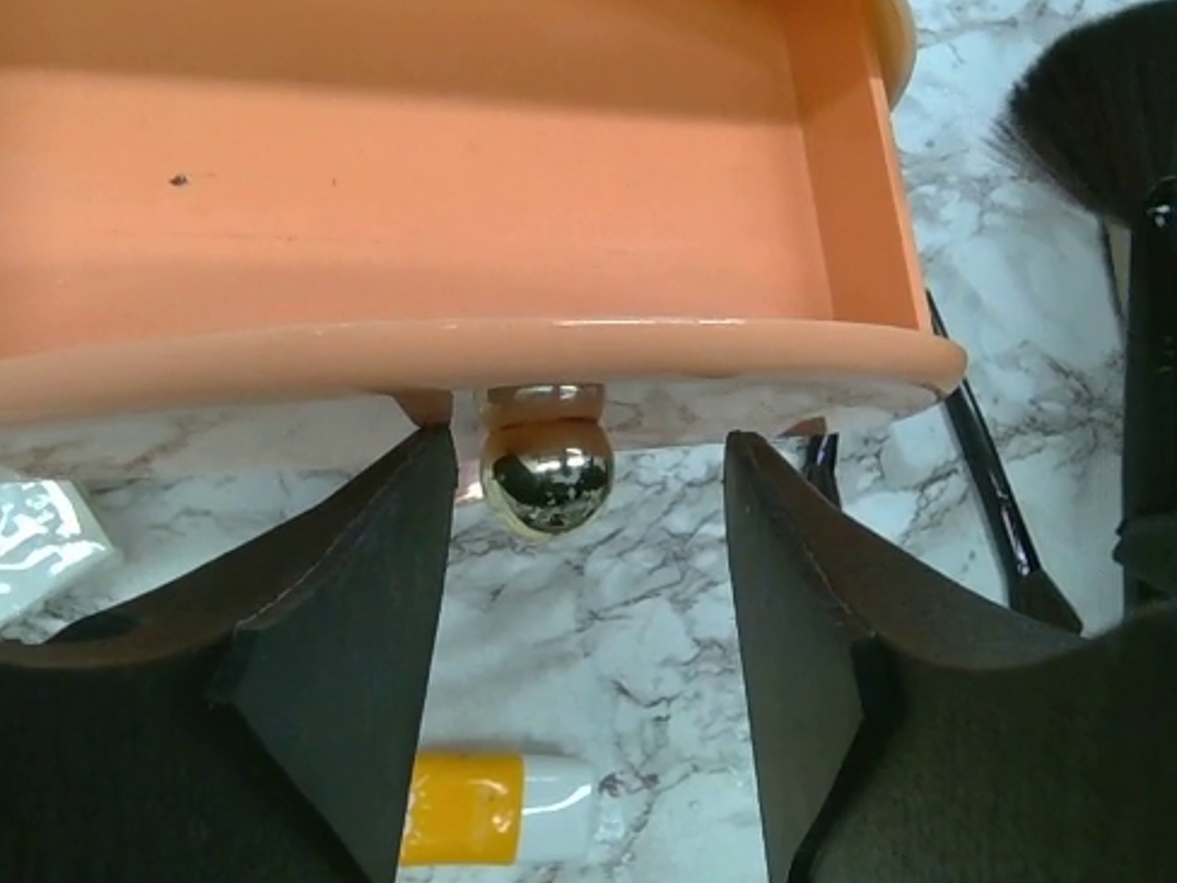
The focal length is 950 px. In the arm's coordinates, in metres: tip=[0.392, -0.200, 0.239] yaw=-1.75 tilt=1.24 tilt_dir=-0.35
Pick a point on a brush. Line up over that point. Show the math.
Brush: at (1144, 104)
Going straight down, the gripper lands at: (570, 460)
Offset right in the picture ≈ 0.115 m
Offset up in the picture ≈ 0.080 m
Picture right, in the arm's axes = (cos(yaw), sin(yaw)) = (cos(-1.75), sin(-1.75)) = (-0.178, -0.984)
Picture up, in the arm's axes = (-sin(yaw), cos(yaw)) = (0.984, -0.178)
Move = offset right · picture right + offset up · picture up = 0.115 · (-0.178, -0.984) + 0.080 · (0.984, -0.178) = (0.058, -0.127) m
New position = tip + move = (0.392, -0.200) + (0.058, -0.127) = (0.450, -0.327) m
Distance to move = √(0.058² + (-0.127)²) = 0.140 m
Lined up to begin with (within 0.02 m)? 0.140 ≥ 0.02, so no
